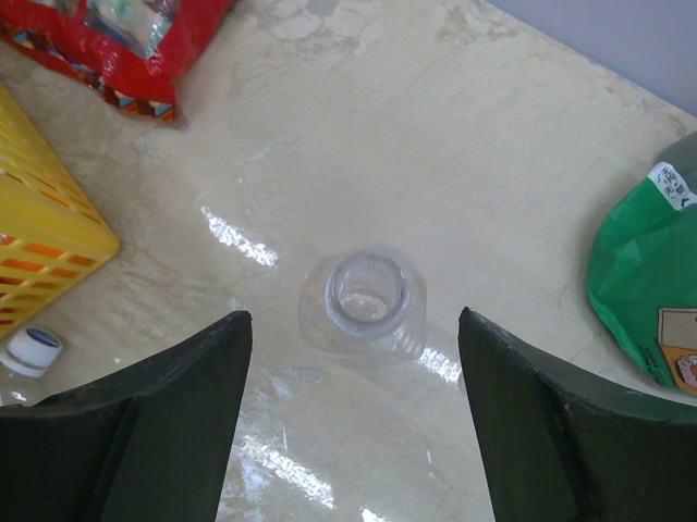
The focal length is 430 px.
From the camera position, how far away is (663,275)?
0.934 ft

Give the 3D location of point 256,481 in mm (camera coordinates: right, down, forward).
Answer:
(-78, 166, 330)

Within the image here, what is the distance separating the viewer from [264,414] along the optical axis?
1.105ft

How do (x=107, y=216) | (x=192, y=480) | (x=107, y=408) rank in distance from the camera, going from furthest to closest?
(x=107, y=216) → (x=192, y=480) → (x=107, y=408)

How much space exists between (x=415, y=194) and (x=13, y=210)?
27.1 centimetres

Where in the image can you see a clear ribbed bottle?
[366,301]

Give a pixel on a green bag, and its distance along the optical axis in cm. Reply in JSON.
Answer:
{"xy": [649, 277], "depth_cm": 29.4}

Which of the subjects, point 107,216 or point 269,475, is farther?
point 107,216

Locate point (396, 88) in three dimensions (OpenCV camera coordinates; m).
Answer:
(0.035, -0.159, 0.378)

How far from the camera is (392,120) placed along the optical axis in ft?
1.225

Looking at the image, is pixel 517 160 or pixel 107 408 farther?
pixel 517 160

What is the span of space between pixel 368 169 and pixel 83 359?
279 mm

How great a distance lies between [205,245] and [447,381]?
22.7 centimetres

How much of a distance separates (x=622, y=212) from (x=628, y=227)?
0.013 meters

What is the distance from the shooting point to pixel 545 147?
37.4 centimetres

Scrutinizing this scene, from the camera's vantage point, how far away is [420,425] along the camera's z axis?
0.339 metres

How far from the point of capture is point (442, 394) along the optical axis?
1.126 ft

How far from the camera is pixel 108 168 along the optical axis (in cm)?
35.9

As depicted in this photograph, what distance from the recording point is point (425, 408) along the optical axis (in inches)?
13.43
